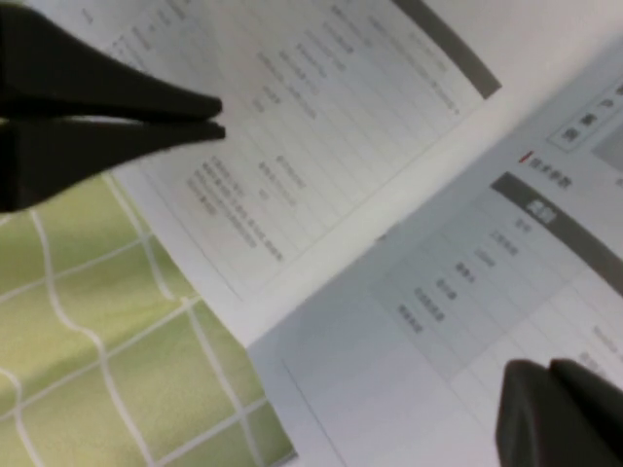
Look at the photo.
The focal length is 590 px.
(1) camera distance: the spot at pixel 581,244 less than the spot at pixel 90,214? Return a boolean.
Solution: True
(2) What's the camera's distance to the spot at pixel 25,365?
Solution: About 24.0 centimetres
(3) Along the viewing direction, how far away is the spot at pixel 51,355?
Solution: About 24.2 centimetres
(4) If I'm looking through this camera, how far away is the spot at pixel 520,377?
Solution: About 10.8 centimetres
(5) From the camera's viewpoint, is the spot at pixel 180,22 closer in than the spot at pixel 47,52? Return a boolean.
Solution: False
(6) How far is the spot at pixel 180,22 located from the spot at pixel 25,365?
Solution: About 16.4 centimetres
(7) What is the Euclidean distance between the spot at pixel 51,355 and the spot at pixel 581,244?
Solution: About 20.7 centimetres
